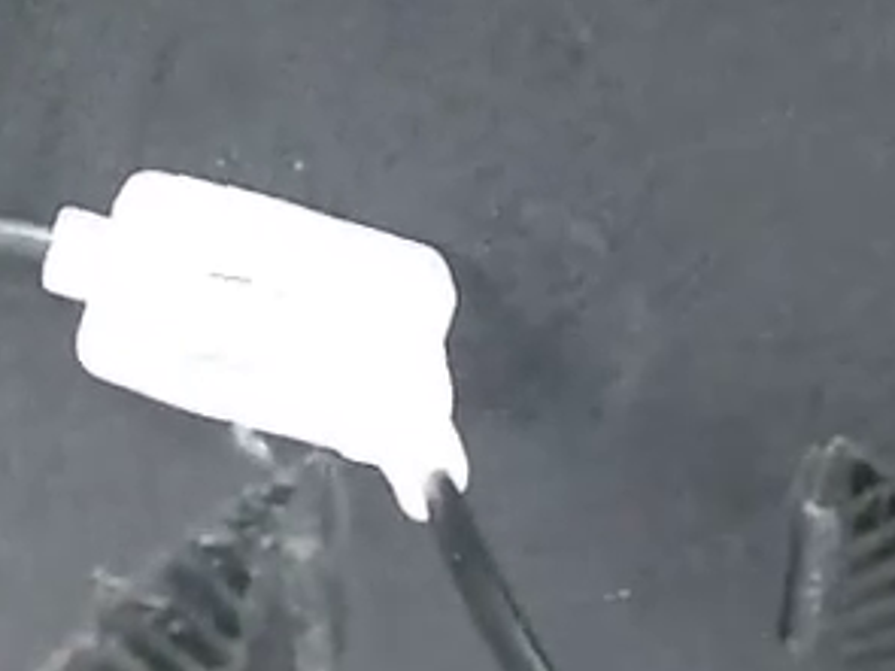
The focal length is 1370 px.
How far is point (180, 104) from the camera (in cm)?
20.0
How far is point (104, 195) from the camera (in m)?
0.202
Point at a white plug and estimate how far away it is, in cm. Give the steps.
Location: (244, 308)
Edges: (231, 419), (322, 214)
Size in pixels = √((322 − 231)² + (419 − 214)²) = 224 px
Physical size ≈ 3.2 cm
Depth = focal length × physical size / size in pixels = 1370 × 3.2 / 224 = 19.6 cm
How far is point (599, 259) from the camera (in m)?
0.213
